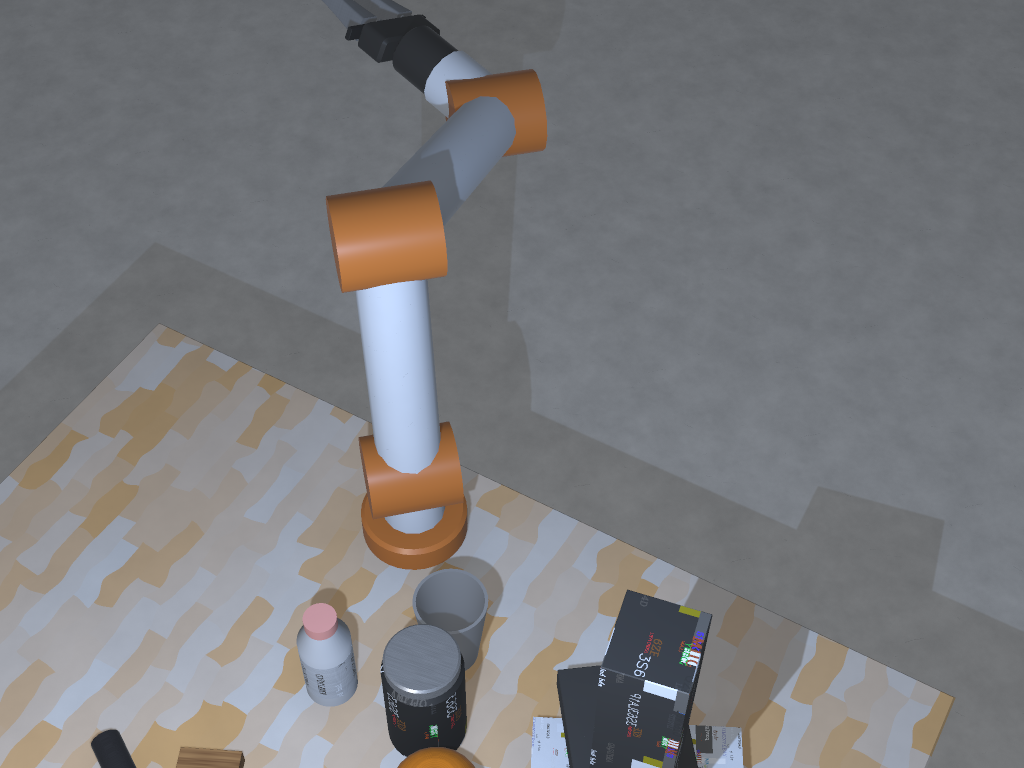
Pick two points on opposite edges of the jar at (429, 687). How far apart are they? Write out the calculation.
Real span ≈ 7.0 cm
Edge pixels: (383, 694), (464, 683)
Span in the image = √((464 − 383)² + (694 − 683)²) = 82 px
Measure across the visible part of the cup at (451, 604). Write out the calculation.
Real span ≈ 7.5 cm
Edge pixels: (425, 578), (481, 634)
Span in the image = √((481 − 425)² + (634 − 578)²) = 79 px
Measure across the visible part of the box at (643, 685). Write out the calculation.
Real span ≈ 7.1 cm
Edge pixels: (599, 676), (694, 697)
Span in the image = √((694 − 599)² + (697 − 676)²) = 97 px
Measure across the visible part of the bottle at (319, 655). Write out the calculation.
Real span ≈ 4.7 cm
Edge pixels: (300, 659), (352, 649)
Span in the image = √((352 − 300)² + (659 − 649)²) = 53 px
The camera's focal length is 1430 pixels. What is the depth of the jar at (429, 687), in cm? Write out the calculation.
Depth = focal length × real span ÷ span in the image = 1430 × 7.0 ÷ 82 = 122.1 cm
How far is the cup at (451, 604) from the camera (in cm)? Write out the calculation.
Depth = focal length × real span ÷ span in the image = 1430 × 7.5 ÷ 79 = 135.8 cm
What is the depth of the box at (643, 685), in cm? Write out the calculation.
Depth = focal length × real span ÷ span in the image = 1430 × 7.1 ÷ 97 = 104.7 cm
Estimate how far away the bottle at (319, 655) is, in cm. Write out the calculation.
Depth = focal length × real span ÷ span in the image = 1430 × 4.7 ÷ 53 = 126.8 cm
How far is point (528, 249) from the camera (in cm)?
260.3
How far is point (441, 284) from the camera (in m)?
2.546
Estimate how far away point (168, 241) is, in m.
2.611
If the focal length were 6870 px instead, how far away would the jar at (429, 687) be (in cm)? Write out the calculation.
Depth = focal length × real span ÷ span in the image = 6870 × 7.0 ÷ 82 = 586.5 cm
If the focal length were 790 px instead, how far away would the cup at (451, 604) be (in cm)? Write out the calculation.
Depth = focal length × real span ÷ span in the image = 790 × 7.5 ÷ 79 = 75.0 cm
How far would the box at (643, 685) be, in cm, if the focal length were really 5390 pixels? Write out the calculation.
Depth = focal length × real span ÷ span in the image = 5390 × 7.1 ÷ 97 = 394.5 cm
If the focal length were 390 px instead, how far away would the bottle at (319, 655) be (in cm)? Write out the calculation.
Depth = focal length × real span ÷ span in the image = 390 × 4.7 ÷ 53 = 34.6 cm
